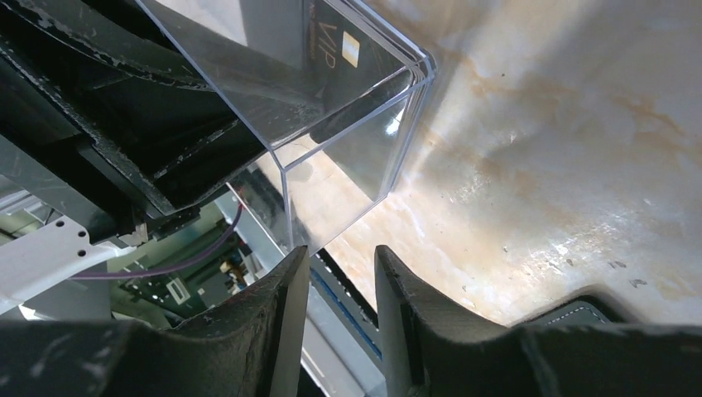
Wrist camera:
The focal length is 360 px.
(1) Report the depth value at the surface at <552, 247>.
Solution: 4.8 in.
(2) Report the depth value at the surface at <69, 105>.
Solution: 3.8 in.
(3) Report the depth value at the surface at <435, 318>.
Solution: 3.0 in.
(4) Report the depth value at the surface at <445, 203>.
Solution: 6.1 in.
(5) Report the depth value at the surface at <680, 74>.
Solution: 2.7 in.
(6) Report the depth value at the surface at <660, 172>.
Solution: 3.2 in.
